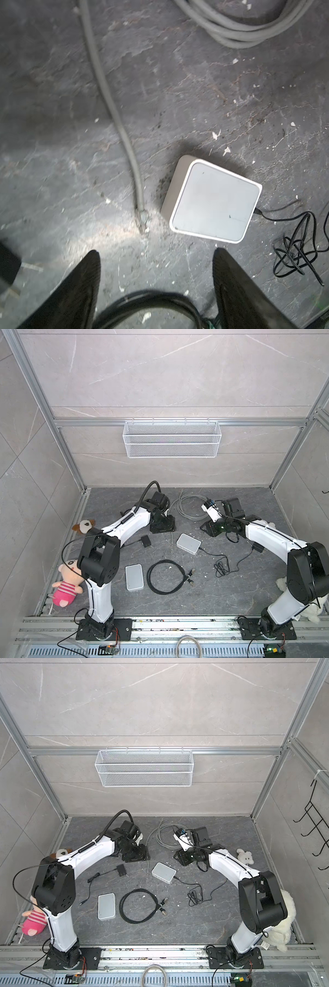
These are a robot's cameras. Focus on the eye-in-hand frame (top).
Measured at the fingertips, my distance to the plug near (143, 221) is 94 millimeters.
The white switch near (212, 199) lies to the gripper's right.
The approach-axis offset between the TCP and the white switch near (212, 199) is 86 millimeters.
